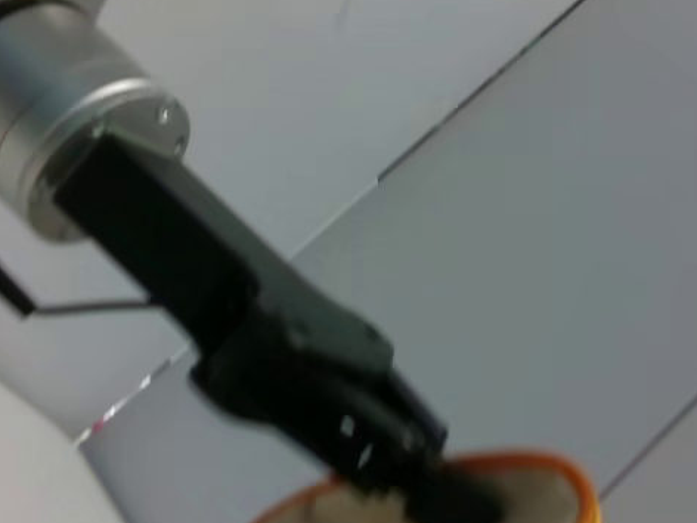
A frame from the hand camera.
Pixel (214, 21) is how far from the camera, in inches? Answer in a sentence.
Pixel (214, 21) lies at roughly 29.4 in from the camera.
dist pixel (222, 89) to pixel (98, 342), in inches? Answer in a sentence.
The vector from pixel (222, 89) to pixel (98, 342) has a length of 10.6 in.
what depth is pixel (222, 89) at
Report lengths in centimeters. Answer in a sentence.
Pixel (222, 89) appears at a camera distance of 77.6 cm.
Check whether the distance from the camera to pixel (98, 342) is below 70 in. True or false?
true
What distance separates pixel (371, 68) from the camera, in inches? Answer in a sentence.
From the viewpoint of this photo, pixel (371, 68) is 32.6 in away.
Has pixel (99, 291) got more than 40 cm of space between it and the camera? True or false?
true
